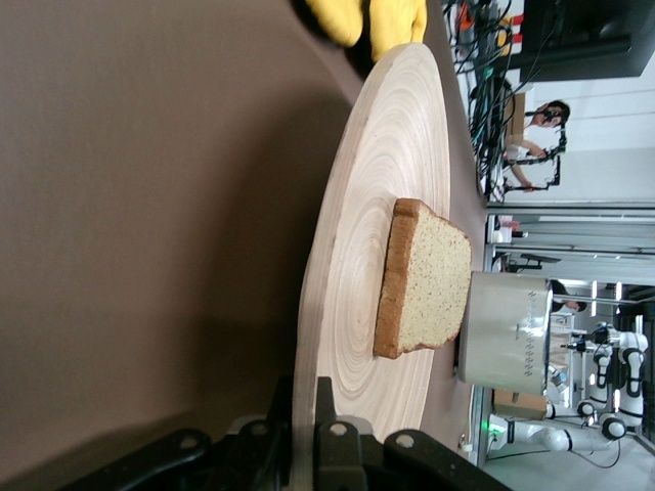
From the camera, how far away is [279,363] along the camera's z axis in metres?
0.206

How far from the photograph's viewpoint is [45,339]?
10.6 centimetres

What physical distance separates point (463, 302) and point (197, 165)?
310mm

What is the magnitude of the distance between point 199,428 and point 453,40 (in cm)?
72.9

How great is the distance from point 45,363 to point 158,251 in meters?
0.047

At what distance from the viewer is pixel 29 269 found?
0.101m

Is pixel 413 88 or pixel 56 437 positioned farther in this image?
pixel 413 88

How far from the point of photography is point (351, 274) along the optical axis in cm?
22.4

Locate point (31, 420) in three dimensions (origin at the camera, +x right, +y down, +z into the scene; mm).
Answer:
(-79, 45, 104)

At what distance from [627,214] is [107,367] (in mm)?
1488

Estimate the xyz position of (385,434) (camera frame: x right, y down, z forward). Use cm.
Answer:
(4.0, 13.6, 29.1)

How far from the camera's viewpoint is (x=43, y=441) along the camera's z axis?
4.19 inches

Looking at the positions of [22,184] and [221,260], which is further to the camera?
[221,260]

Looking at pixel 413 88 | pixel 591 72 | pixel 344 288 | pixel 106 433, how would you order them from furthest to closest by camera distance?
1. pixel 591 72
2. pixel 413 88
3. pixel 344 288
4. pixel 106 433

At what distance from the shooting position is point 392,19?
26.6 cm

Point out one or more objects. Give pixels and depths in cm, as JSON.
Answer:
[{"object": "bread", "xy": [426, 282], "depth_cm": 31.3}, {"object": "plate", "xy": [379, 204], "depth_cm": 25.3}]

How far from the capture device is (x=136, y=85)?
5.01 inches

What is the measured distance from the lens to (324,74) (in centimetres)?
24.4
